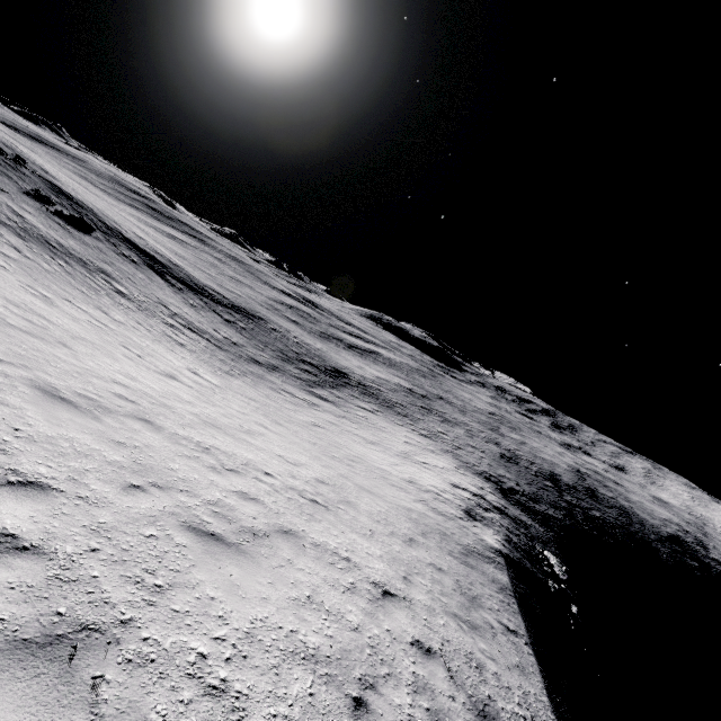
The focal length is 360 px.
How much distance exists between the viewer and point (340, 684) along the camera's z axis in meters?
4.14

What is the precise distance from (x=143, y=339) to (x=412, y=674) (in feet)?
55.7

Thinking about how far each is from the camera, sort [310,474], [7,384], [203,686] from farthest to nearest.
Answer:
[310,474] > [7,384] > [203,686]

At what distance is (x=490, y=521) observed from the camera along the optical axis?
20.5 meters

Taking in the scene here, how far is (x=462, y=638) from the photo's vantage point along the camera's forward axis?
7.18 meters

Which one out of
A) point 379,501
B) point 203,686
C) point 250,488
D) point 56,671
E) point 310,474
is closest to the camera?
point 56,671

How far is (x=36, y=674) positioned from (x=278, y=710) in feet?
6.67

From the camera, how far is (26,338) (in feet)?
28.6

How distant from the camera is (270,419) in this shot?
1672cm

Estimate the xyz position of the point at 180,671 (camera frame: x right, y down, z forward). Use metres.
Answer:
(-1.59, 2.75, 3.19)

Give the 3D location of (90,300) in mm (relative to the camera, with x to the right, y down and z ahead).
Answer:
(-13133, -2934, 17547)

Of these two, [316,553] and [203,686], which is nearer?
[203,686]

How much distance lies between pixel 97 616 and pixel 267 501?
4474 mm

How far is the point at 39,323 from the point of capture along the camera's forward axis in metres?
10.3

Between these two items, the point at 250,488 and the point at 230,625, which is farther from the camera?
the point at 250,488

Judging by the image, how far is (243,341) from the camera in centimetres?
3356

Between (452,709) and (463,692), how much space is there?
66cm

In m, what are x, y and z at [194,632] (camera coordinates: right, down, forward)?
(-1.67, 2.74, 3.63)

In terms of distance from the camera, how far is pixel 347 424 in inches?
1045

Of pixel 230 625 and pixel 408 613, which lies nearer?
pixel 230 625

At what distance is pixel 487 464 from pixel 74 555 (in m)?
39.6

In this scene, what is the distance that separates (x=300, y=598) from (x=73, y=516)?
10.1 ft

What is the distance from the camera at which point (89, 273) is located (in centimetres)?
2203
